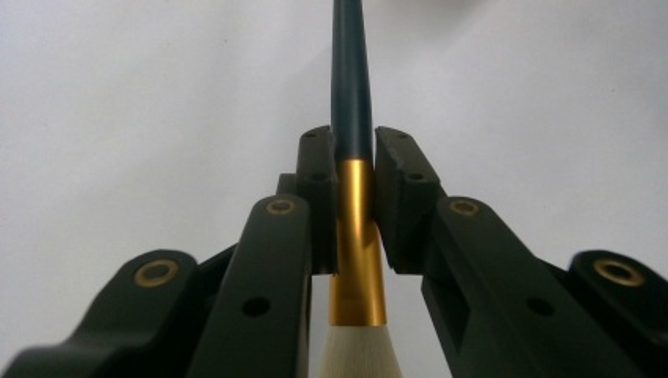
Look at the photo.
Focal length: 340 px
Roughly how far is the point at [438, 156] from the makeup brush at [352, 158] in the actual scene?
Looks like 4 in.
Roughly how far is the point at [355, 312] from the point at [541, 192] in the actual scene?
Looks like 6 in.
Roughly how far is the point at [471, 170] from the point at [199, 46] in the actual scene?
Looks like 6 in.
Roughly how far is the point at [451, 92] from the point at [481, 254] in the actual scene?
Looks like 6 in.
